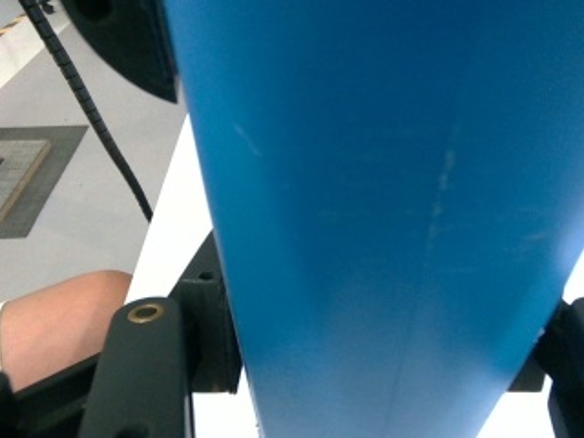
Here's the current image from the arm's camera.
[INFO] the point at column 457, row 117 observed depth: 0.037 meters
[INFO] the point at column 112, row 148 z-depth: 0.600 meters
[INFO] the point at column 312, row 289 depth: 0.053 meters
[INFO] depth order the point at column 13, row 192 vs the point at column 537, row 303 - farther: the point at column 13, row 192
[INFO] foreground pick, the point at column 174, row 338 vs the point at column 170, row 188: the point at column 174, row 338
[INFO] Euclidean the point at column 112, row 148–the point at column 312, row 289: 0.619 meters
